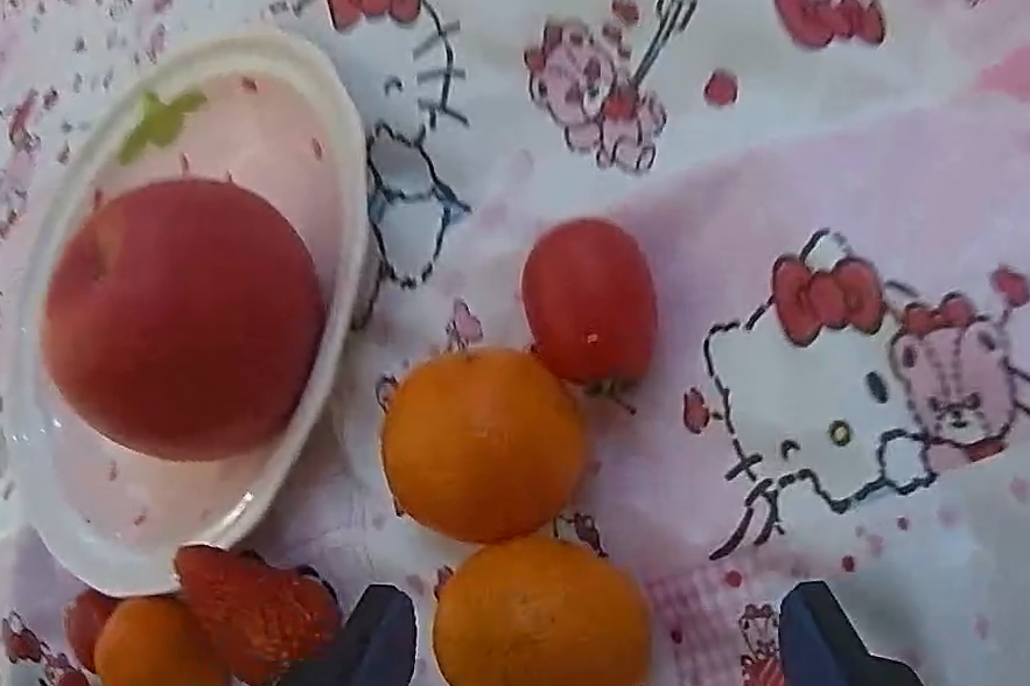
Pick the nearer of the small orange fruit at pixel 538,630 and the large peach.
the small orange fruit
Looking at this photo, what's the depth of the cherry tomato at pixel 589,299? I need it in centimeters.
about 14.4 cm
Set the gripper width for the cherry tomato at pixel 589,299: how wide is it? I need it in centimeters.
about 2.7 cm
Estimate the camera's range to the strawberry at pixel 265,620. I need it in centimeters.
about 15.9 cm
